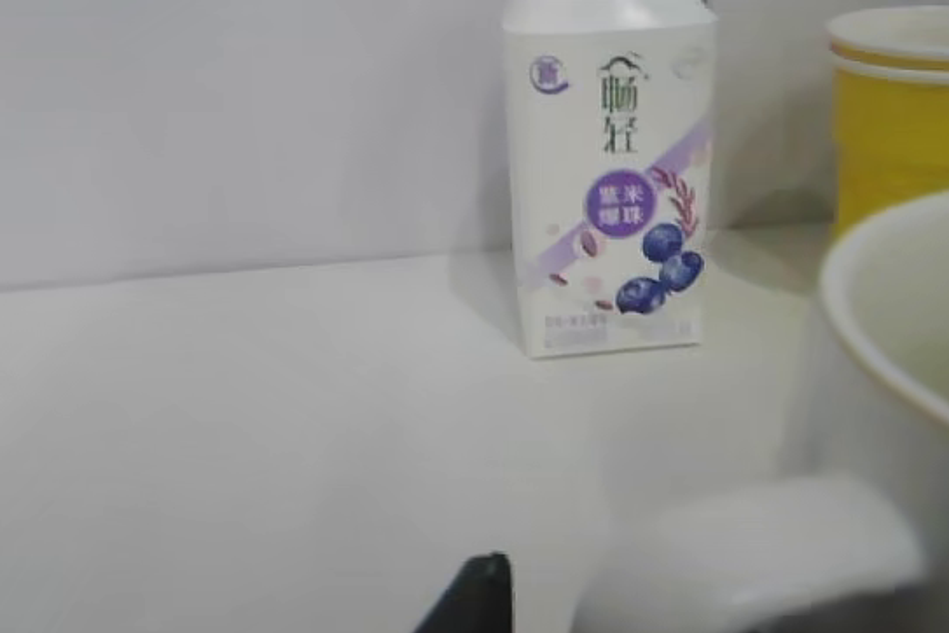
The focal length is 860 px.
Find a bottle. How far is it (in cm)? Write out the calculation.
Position in the image: (607, 77)
Edge pixels: (511, 179), (708, 179)
Apparent span = 708 - 511 = 197 px
Real span ≈ 5.5 cm
Distance = focal length * real span / apparent span = 860 * 5.5 / 197 = 24.0 cm
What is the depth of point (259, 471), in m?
0.217
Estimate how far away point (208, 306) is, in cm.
30.0
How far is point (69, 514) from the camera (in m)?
0.204
